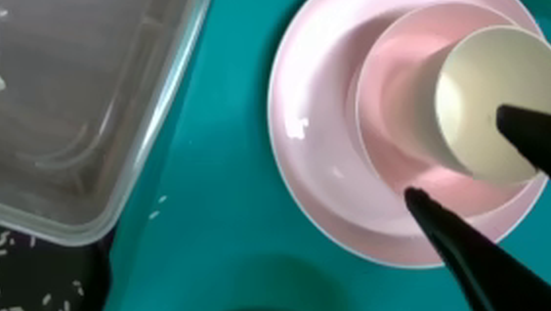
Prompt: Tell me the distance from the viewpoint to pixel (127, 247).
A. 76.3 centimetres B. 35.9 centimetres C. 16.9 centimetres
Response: B

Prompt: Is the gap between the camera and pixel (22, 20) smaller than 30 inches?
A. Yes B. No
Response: A

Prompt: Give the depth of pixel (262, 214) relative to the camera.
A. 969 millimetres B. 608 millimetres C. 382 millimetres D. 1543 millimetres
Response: C

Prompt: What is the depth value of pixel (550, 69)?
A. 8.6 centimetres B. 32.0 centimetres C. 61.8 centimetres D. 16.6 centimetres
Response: B

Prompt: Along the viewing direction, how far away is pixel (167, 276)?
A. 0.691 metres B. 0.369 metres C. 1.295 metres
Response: B

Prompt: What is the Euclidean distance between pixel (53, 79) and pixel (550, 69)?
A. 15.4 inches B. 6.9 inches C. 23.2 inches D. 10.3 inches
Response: D

